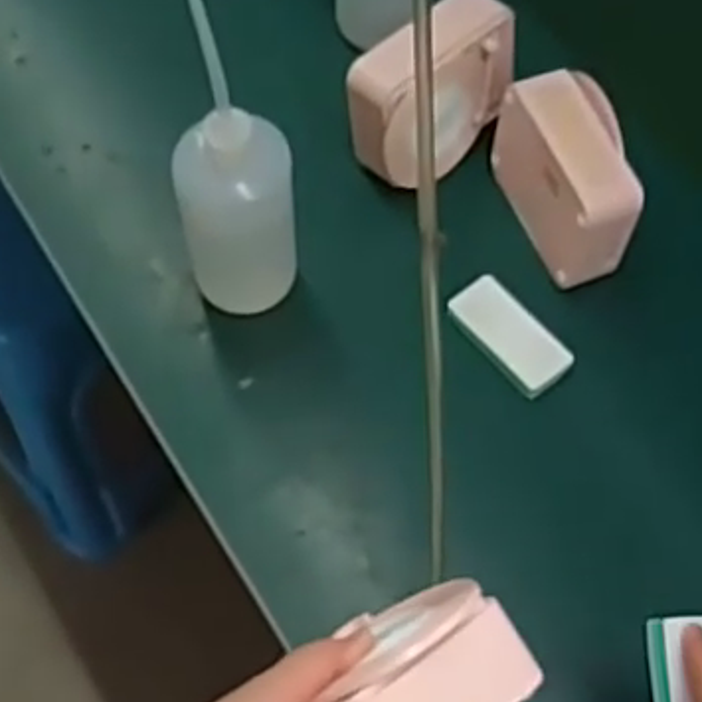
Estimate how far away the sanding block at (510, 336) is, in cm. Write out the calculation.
Opposite edges: (463, 288), (558, 382)
Actual size ~ 9.6 cm
Apparent size = sqrt((558 - 463)**2 + (382 - 288)**2) = 134 px
Focal length ~ 1140 px
Depth = focal length * actual size / apparent size = 1140 * 9.6 / 134 = 81.7 cm
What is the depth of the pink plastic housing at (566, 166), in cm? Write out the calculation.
Opposite edges: (529, 78), (604, 278)
Actual size ~ 15.3 cm
Apparent size = sqrt((604 - 529)**2 + (278 - 78)**2) = 214 px
Depth = focal length * actual size / apparent size = 1140 * 15.3 / 214 = 81.5 cm
